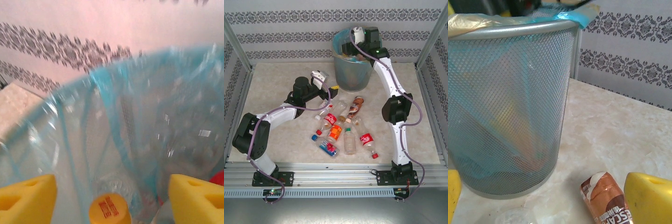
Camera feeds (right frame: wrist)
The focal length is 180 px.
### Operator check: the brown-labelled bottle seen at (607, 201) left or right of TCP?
Right, that's it.

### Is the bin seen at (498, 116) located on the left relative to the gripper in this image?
Yes.

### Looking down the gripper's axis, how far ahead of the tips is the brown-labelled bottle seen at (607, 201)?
Estimated 11.1 cm.

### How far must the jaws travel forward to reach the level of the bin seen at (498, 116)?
About 12.2 cm.

